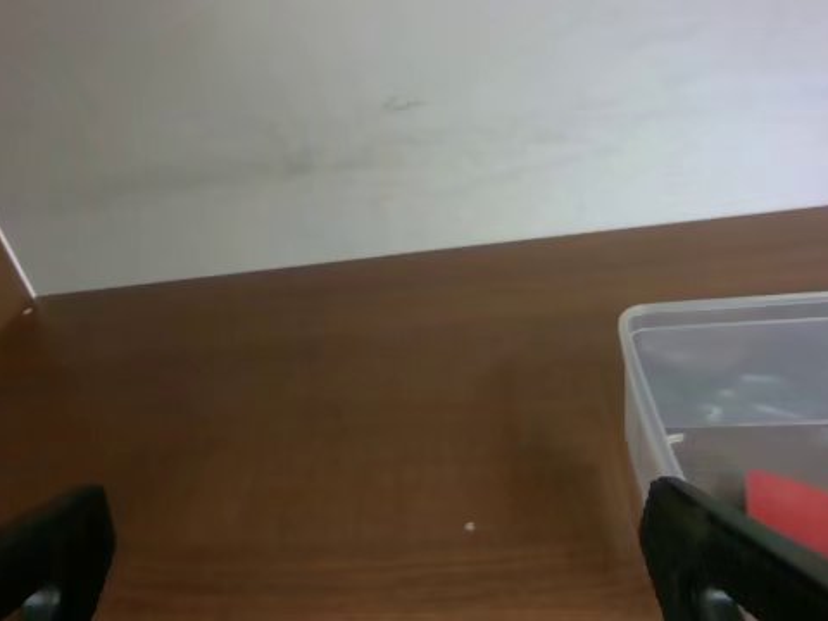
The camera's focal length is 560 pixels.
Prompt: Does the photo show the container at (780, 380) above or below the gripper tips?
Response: above

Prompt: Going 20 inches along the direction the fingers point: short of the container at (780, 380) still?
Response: no

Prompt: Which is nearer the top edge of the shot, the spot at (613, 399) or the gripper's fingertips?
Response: the spot at (613, 399)

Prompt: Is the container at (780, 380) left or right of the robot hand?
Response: right

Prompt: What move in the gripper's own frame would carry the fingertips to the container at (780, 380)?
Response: right by 10.1 inches, then down by 4.9 inches, then forward by 9.1 inches

